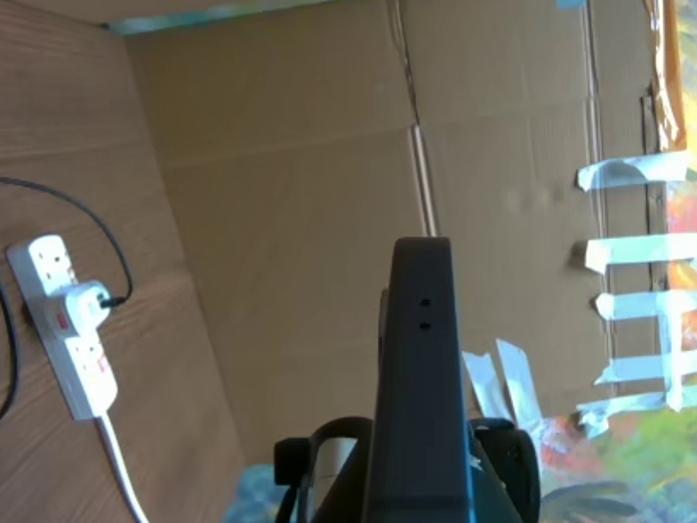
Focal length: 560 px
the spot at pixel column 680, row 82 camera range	86.1 centimeters
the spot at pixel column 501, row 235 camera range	96.5 centimeters
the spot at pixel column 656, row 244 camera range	94.2 centimeters
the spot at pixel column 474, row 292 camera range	99.9 centimeters
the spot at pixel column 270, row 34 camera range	91.1 centimeters
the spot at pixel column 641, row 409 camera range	103.9 centimeters
